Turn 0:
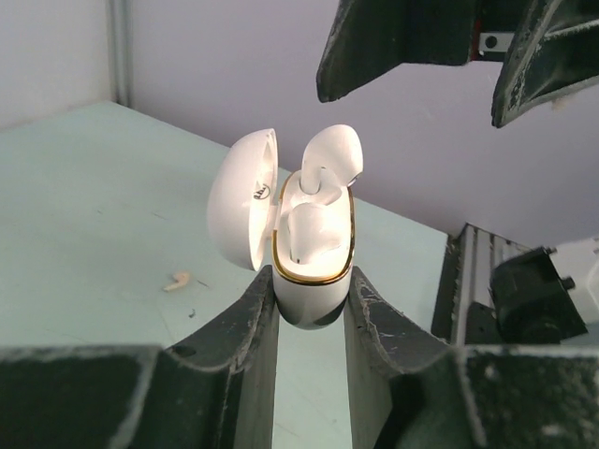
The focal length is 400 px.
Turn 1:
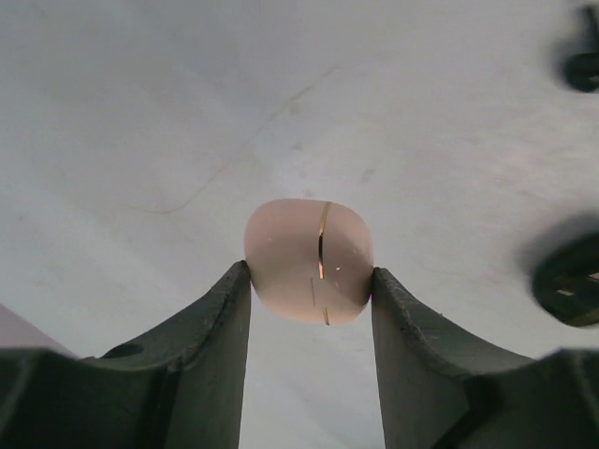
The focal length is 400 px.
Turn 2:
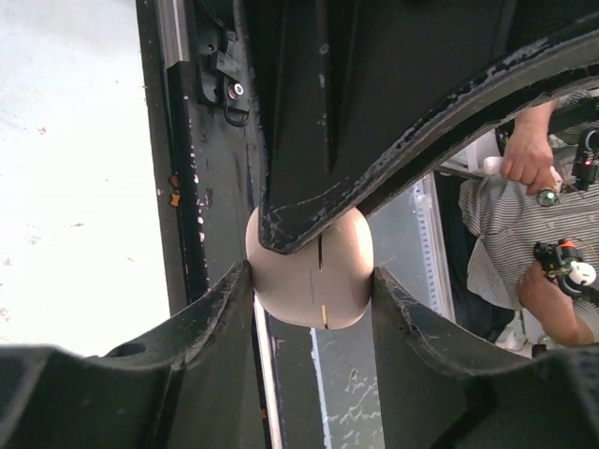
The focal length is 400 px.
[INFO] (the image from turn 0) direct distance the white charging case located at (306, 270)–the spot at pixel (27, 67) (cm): 73.9
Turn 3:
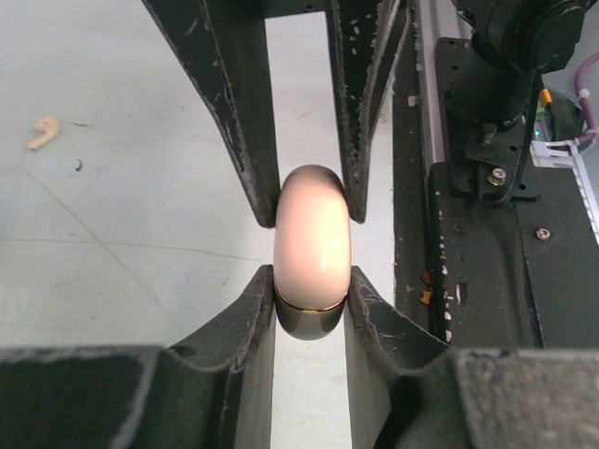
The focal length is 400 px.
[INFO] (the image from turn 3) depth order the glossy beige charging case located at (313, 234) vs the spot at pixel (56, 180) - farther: spot at pixel (56, 180)
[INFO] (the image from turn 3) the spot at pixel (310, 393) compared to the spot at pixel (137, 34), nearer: spot at pixel (310, 393)
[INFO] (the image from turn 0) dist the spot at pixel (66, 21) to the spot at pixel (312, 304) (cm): 77.5
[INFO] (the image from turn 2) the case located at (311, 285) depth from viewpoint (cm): 13.5
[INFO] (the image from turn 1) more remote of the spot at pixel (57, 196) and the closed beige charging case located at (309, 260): spot at pixel (57, 196)
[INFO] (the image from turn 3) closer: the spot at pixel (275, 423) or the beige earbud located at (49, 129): spot at pixel (275, 423)
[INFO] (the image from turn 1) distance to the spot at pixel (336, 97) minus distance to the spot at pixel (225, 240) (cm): -7.7
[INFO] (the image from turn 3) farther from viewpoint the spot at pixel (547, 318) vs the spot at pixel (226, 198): spot at pixel (226, 198)
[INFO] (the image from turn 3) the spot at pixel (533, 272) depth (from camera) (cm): 27.1
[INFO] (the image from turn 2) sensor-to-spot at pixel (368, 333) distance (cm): 50.1
